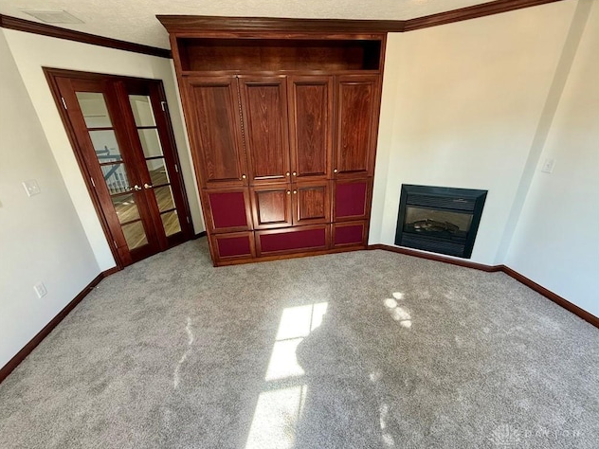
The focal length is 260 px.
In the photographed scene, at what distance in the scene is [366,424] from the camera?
4.57ft

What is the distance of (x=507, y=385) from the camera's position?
158 centimetres

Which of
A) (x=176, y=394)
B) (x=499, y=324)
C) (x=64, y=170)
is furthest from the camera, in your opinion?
(x=64, y=170)

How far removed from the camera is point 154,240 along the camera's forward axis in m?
3.20

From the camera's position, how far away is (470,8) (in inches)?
80.3

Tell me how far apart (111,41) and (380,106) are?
2682 millimetres

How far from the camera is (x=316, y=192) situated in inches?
112

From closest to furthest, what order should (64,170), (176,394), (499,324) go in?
(176,394), (499,324), (64,170)

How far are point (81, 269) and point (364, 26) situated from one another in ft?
11.5

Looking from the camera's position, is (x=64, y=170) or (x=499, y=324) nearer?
(x=499, y=324)

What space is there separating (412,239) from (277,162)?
179 cm

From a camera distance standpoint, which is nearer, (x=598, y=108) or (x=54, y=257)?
(x=598, y=108)

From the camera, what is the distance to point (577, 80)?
1950 mm

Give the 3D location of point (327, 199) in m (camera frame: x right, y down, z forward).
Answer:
(0.32, -0.28, 2.90)

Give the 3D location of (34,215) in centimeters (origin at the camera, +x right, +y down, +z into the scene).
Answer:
(-215, -7, 208)

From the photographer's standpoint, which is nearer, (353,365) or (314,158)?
(353,365)

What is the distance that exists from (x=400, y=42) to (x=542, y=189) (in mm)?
1848

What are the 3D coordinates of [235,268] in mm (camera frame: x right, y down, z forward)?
(-728, 503, 2923)

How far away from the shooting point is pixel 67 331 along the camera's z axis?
2103 mm

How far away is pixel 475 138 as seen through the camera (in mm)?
2359

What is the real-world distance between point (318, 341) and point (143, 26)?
2.96 metres

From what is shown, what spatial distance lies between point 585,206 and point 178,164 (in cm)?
401

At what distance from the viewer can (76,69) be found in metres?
2.32
